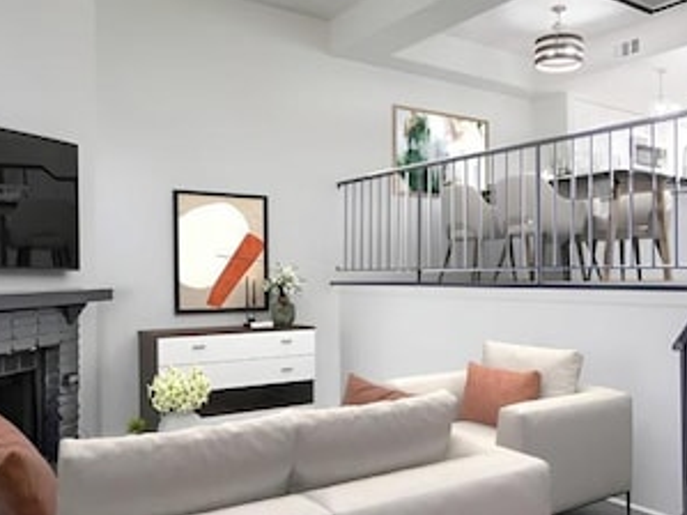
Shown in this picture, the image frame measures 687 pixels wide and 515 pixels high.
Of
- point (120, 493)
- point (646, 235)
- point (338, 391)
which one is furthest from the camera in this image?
point (338, 391)

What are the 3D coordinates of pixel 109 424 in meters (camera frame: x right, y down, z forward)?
(-1.84, 1.32, 5.84)

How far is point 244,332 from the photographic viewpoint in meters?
5.93

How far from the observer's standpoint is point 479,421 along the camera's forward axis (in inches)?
153

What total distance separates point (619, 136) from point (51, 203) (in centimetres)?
720

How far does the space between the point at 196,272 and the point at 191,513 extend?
4336 millimetres

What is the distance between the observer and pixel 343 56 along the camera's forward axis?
7.10m

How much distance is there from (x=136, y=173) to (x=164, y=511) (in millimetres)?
4380

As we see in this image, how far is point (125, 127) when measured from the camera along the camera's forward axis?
19.4ft

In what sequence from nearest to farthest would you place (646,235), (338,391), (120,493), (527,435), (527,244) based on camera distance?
(120,493) < (527,435) < (646,235) < (527,244) < (338,391)

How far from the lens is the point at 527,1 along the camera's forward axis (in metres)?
6.24

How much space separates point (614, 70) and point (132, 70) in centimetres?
518

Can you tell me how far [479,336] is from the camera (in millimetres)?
5273

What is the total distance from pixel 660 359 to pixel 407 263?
11.8ft

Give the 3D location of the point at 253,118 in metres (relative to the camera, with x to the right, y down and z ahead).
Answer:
(-0.81, -1.30, 6.59)

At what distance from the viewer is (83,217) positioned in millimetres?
5561

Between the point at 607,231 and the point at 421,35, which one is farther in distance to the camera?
the point at 421,35

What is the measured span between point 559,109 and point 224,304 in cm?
467

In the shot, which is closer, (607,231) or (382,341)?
(607,231)

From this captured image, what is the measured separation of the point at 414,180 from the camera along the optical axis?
296 inches

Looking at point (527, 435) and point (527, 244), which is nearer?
point (527, 435)

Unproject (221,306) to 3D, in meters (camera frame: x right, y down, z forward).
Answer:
(-1.05, 0.43, 6.34)

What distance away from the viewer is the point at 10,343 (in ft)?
15.1
